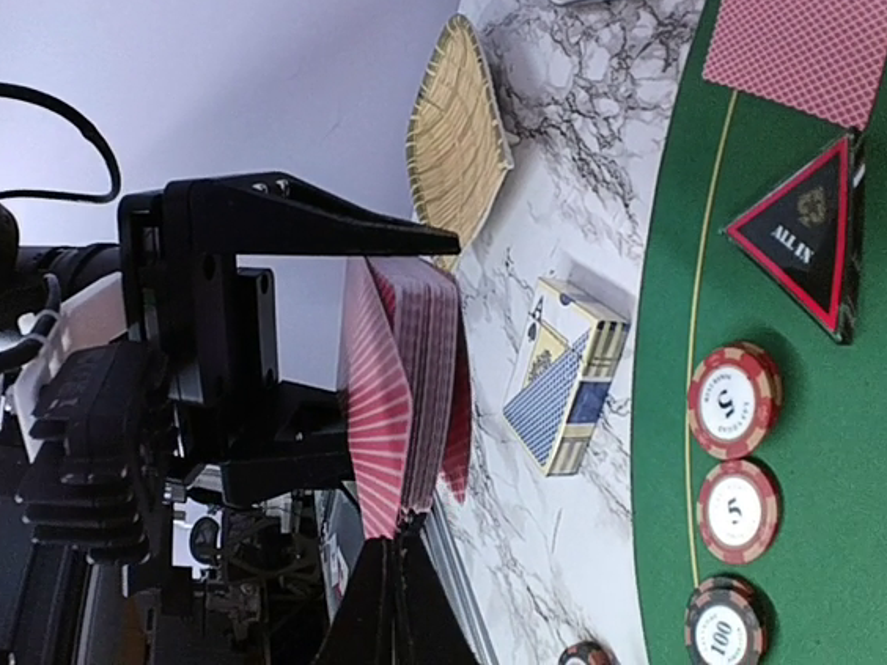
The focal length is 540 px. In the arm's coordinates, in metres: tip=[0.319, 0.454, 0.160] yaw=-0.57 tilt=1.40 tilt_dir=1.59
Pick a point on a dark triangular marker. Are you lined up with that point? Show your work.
Dark triangular marker: pixel (801, 233)
Going straight down, the gripper lands at: (394, 557)
Offset right in the image ≈ 0.030 m
Offset up in the image ≈ 0.081 m
Image right, in the arm's axes = (cos(yaw), sin(yaw)) = (cos(-0.57), sin(-0.57)) = (0.842, -0.540)
Image up, in the arm's axes = (-sin(yaw), cos(yaw)) = (0.540, 0.842)
Move = offset right × image right + offset up × image up = 0.030 × (0.842, -0.540) + 0.081 × (0.540, 0.842) = (0.069, 0.052) m
New position = tip + move = (0.319, 0.454) + (0.069, 0.052) = (0.388, 0.506) m
Distance to move = √(0.069² + 0.052²) = 0.086 m
Lined up (within 0.02 m)? 0.086 ≥ 0.02, so no
